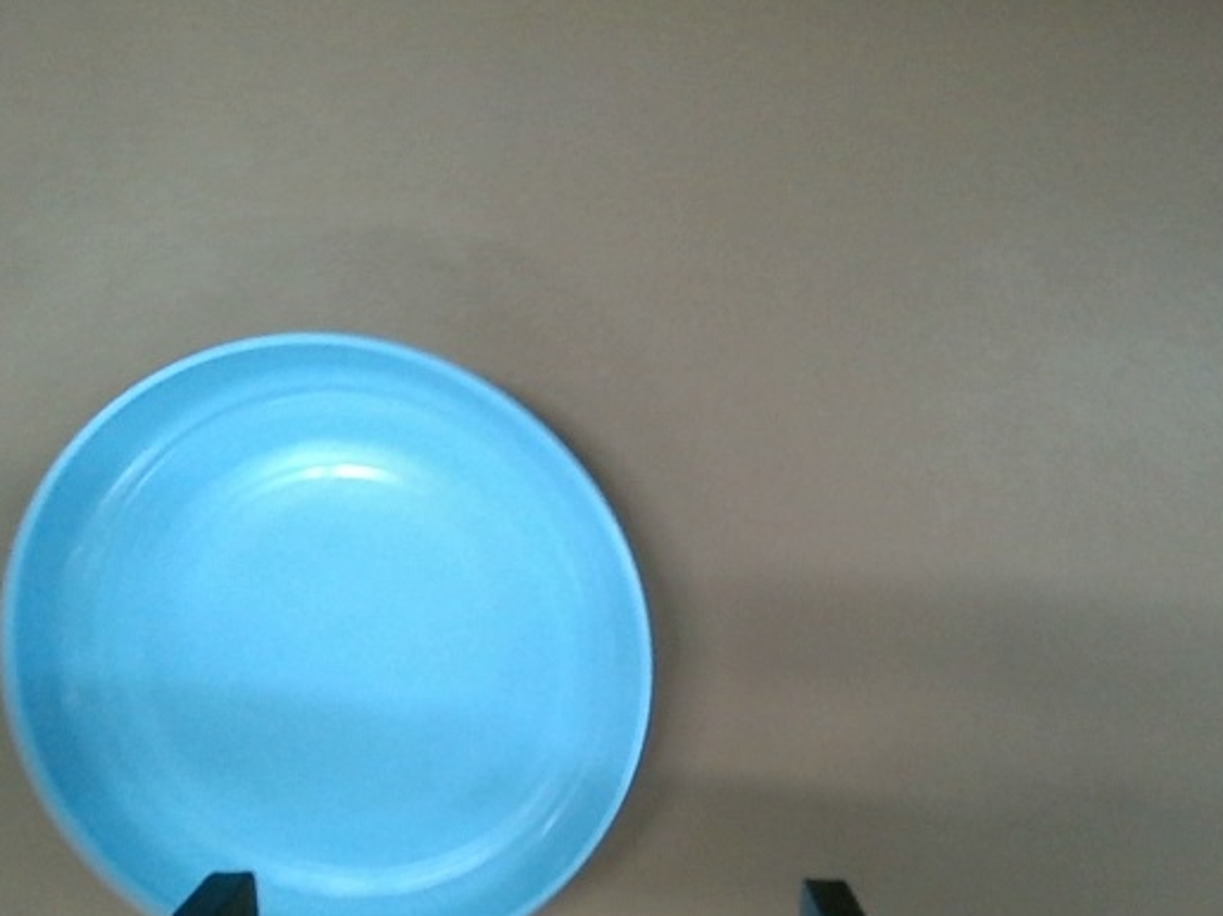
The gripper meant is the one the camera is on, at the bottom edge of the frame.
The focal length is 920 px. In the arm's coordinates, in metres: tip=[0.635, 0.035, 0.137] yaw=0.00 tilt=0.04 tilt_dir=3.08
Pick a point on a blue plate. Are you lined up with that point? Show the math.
Blue plate: pixel (324, 626)
Going straight down, the gripper lands at: (575, 710)
Offset right in the image ≈ -0.080 m
Offset up in the image ≈ 0.026 m
Image right, in the arm's axes = (cos(yaw), sin(yaw)) = (cos(0.00), sin(0.00)) = (1.000, 0.000)
Image up, in the arm's axes = (-sin(yaw), cos(yaw)) = (0.000, 1.000)
Move = offset right × image right + offset up × image up = -0.080 × (1.000, 0.000) + 0.026 × (0.000, 1.000) = (-0.080, 0.026) m
New position = tip + move = (0.635, 0.035) + (-0.080, 0.026) = (0.555, 0.061) m
Length of the move = √((-0.080)² + 0.026²) = 0.084 m
Lined up (within 0.02 m)? 0.084 ≥ 0.02, so no
